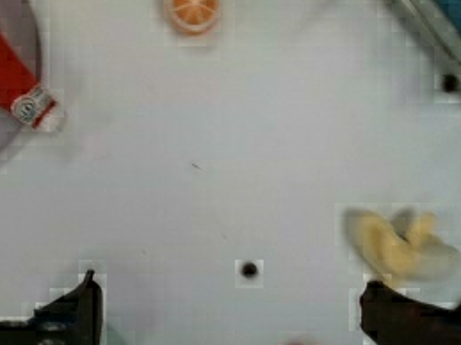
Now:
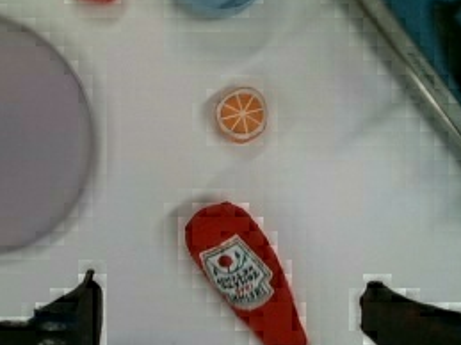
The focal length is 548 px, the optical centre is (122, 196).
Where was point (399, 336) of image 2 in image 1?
on the gripper
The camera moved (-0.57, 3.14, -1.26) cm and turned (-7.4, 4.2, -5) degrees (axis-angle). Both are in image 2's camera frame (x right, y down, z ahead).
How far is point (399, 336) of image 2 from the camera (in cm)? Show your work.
In image 1: it moves with the camera, so can't triangulate
Estimated depth ≈ 15.1 cm
